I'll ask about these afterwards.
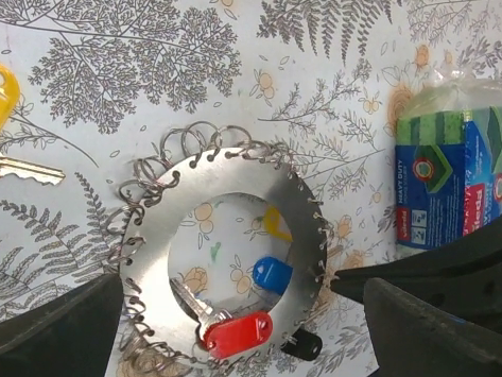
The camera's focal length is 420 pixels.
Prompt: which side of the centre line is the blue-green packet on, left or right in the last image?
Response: Right

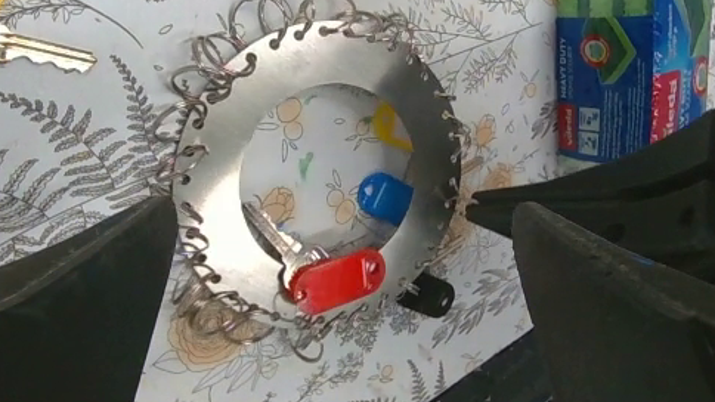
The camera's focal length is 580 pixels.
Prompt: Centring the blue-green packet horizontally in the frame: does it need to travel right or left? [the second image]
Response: Left

